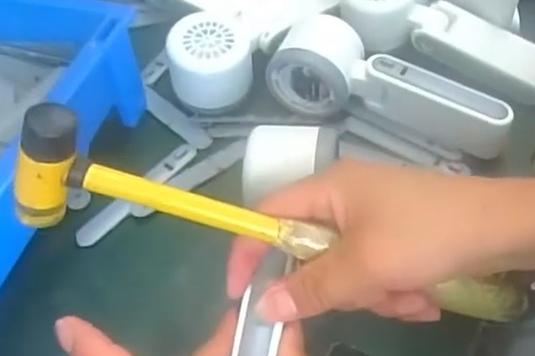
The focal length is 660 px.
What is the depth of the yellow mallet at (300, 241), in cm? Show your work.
Edge pixels: (13, 186), (520, 293)
True size ≈ 26.0 cm
Size in the image = √((520 − 13)² + (293 − 186)²) = 518 px
Distance from the camera = focal length × true size / size in the image = 660 × 26.0 / 518 = 33.1 cm
